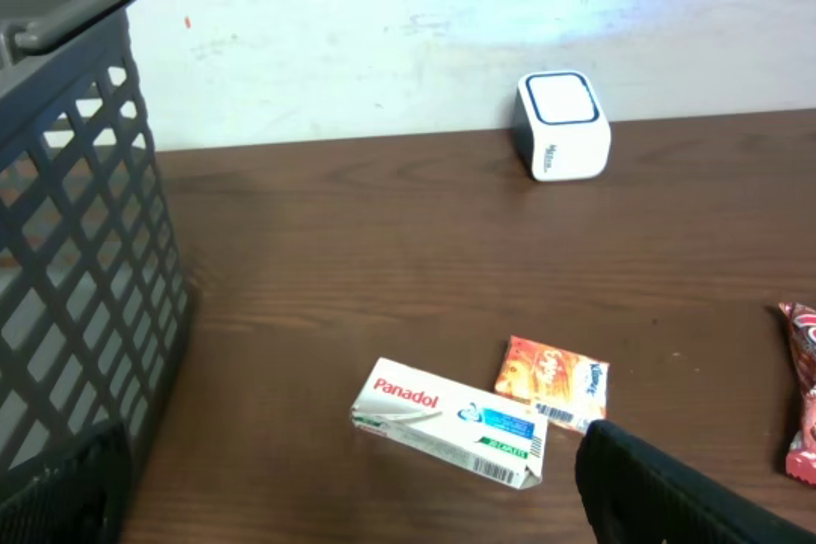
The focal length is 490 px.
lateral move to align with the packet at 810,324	0.35 m right
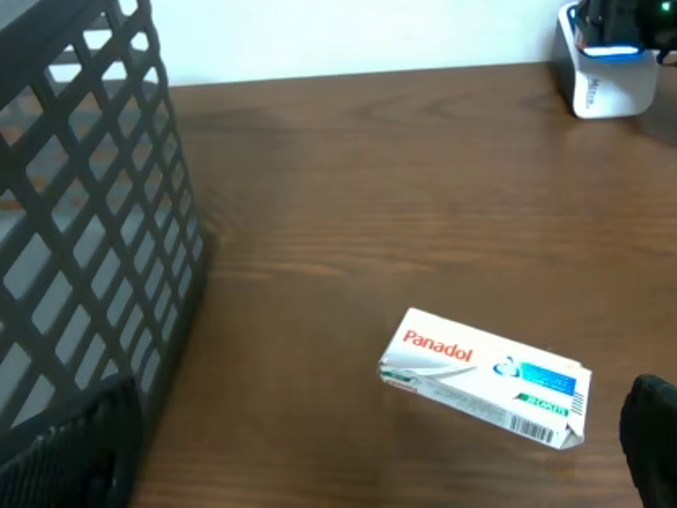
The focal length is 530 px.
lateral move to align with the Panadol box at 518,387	0.08 m right
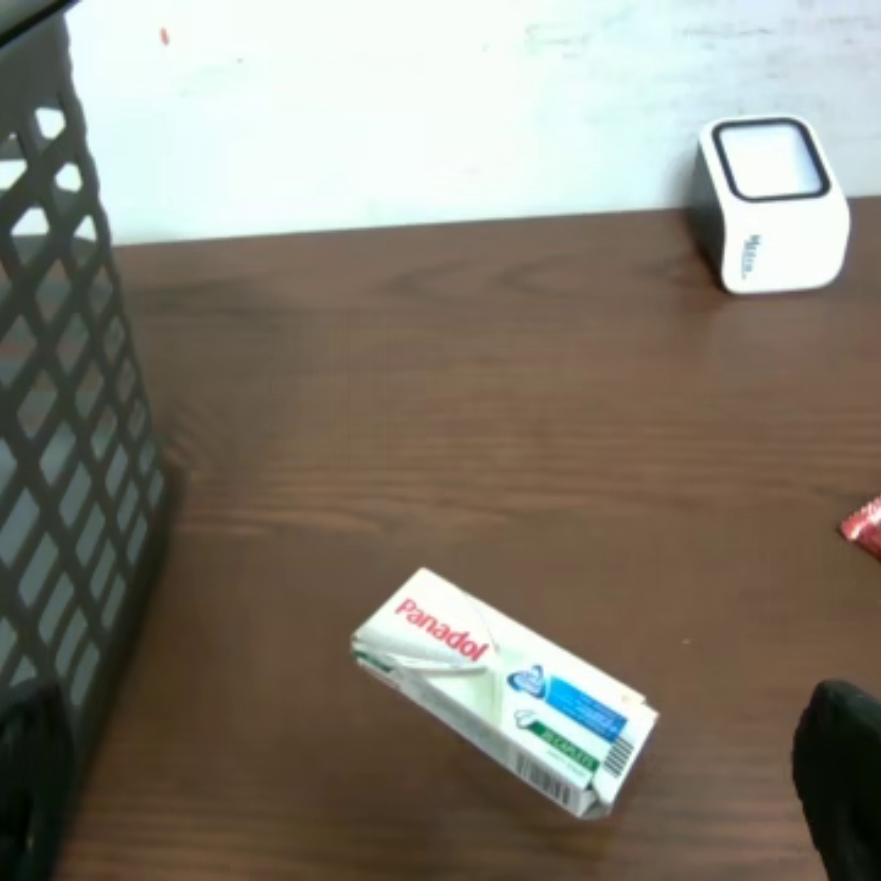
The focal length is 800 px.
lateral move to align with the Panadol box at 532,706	0.04 m right
